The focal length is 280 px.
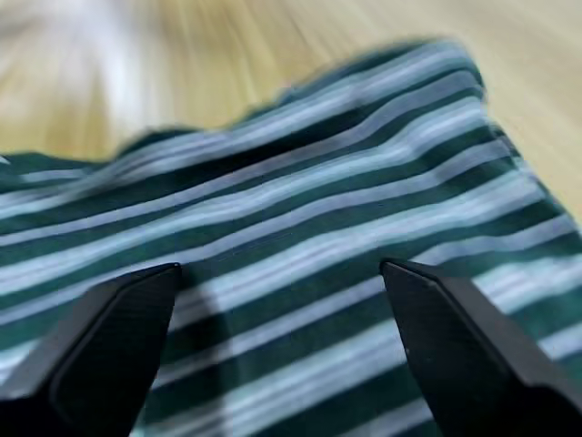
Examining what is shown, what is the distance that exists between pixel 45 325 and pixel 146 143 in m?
0.086

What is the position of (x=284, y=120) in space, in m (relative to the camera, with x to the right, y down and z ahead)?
(-0.003, -0.057, 0.138)

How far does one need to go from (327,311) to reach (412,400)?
37 millimetres

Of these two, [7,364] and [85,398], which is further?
[7,364]

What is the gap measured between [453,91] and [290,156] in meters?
0.083

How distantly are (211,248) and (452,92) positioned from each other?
13.3 cm

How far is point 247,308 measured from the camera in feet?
0.334

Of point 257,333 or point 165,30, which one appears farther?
point 165,30

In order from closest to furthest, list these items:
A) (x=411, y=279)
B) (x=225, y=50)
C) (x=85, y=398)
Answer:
(x=85, y=398) < (x=411, y=279) < (x=225, y=50)

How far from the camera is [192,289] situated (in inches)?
4.16

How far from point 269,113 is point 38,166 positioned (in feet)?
0.393

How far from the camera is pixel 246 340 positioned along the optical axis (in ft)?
0.319

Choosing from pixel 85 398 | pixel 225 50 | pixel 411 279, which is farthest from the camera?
pixel 225 50

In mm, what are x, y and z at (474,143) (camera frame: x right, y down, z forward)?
(82, -41, 124)

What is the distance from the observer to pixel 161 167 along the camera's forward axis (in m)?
0.129

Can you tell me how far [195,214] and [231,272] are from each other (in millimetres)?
33

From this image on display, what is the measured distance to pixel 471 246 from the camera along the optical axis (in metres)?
0.109

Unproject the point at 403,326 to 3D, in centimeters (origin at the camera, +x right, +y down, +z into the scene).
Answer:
(3.5, 2.8, 8.6)

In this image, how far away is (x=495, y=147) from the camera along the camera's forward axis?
0.122 m

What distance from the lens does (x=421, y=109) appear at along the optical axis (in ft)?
0.438

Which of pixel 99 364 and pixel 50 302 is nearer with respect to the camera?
pixel 99 364

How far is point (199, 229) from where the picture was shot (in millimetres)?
118

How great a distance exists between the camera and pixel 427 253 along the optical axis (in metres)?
0.108
